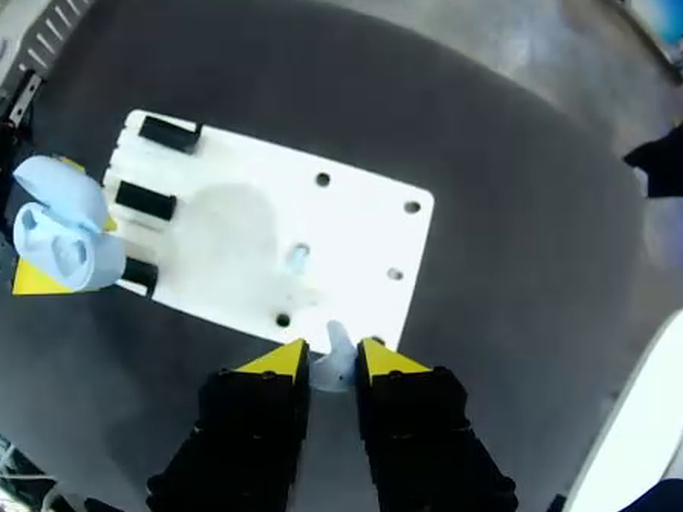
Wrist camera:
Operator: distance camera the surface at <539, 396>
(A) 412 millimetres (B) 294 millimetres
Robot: B
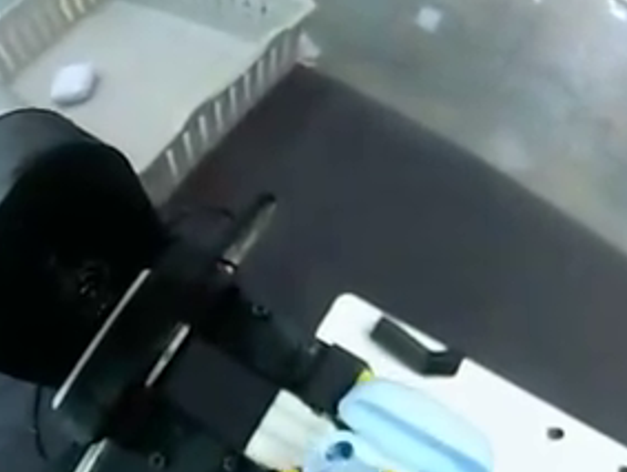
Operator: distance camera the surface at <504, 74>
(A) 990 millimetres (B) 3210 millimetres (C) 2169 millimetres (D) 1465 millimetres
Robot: D
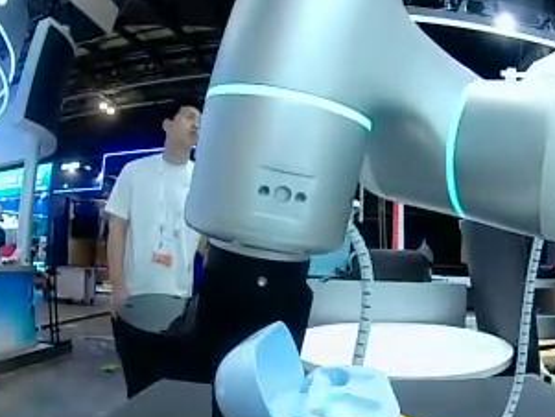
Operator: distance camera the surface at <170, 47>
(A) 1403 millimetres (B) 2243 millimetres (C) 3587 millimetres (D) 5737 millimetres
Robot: D
